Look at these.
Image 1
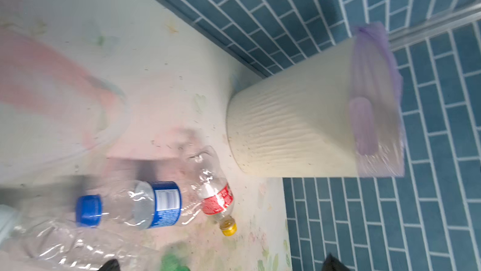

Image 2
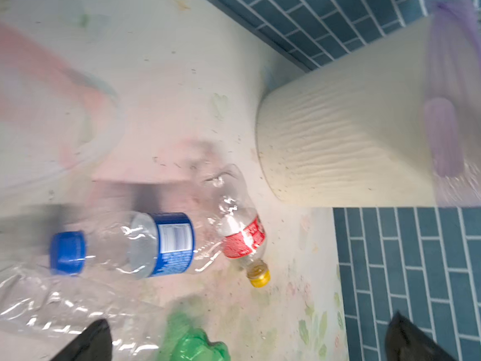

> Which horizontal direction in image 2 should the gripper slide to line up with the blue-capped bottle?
left
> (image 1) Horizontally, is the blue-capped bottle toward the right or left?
left
